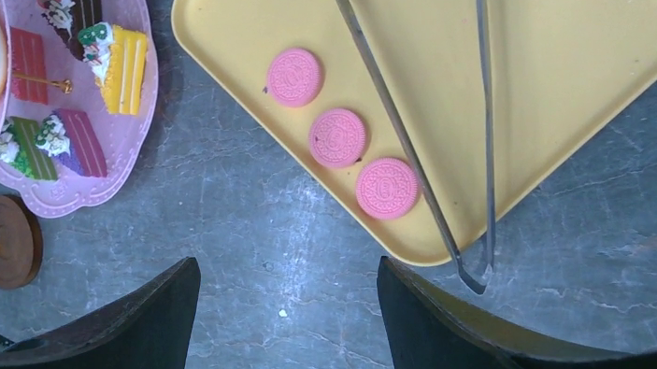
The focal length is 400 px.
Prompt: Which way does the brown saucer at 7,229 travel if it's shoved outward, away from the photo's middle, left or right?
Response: left

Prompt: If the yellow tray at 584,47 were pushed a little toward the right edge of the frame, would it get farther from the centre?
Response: yes

